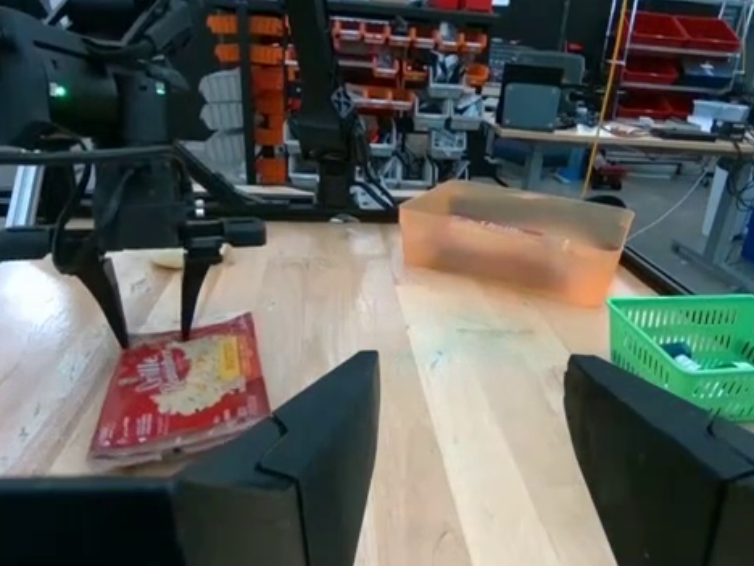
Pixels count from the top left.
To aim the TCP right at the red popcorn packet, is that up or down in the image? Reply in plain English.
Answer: Down from the camera's view.
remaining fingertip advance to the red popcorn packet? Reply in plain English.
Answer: Around 222 mm to go.
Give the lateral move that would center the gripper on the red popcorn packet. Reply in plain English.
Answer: Best guess: 179 mm to the left.
